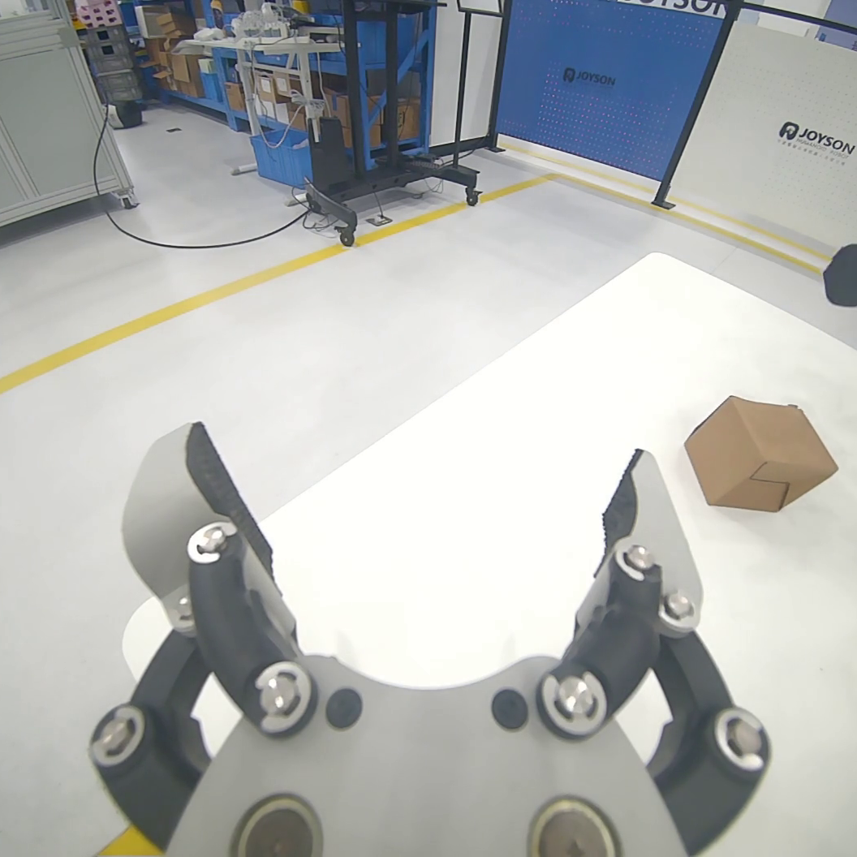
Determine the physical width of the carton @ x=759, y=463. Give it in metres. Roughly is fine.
roughly 0.12m
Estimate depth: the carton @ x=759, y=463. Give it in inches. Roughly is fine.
Roughly 13in.
